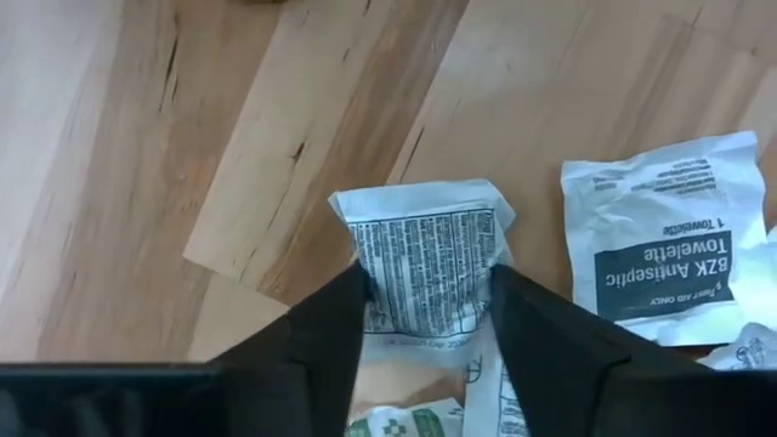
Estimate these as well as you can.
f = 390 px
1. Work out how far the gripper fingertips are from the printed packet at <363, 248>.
approx. 2.9 centimeters
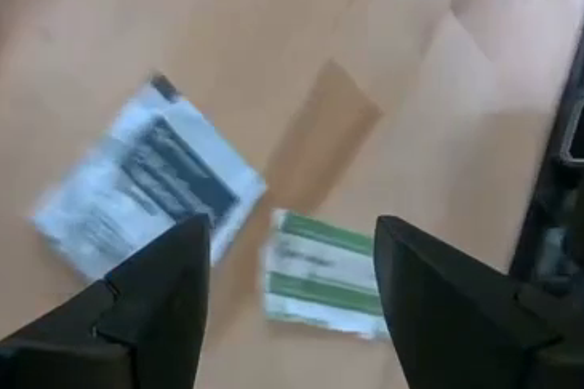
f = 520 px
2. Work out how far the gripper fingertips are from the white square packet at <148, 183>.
approx. 5.1 centimeters
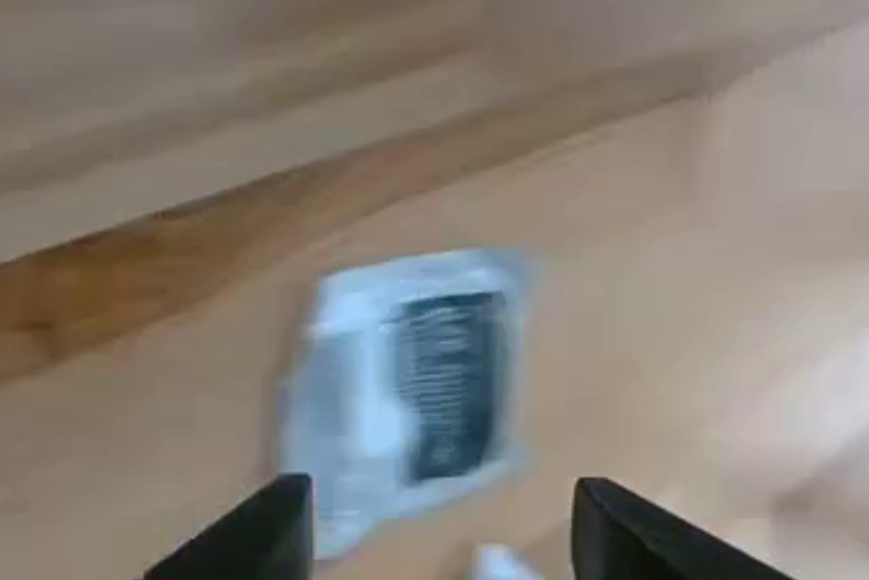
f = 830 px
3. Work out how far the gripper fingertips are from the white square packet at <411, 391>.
approx. 4.3 centimeters
